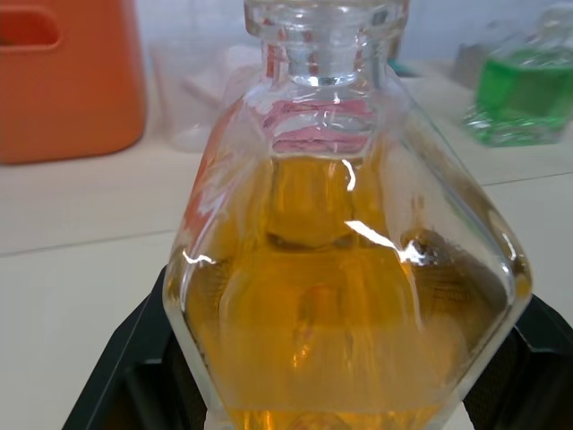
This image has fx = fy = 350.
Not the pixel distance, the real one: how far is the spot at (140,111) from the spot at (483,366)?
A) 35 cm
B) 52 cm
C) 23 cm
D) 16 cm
A
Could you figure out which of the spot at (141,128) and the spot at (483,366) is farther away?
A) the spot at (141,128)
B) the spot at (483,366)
A
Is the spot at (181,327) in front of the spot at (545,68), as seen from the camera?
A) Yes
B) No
A
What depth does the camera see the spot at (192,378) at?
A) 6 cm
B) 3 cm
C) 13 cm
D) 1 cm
A
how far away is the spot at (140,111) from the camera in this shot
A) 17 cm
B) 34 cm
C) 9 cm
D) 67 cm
B
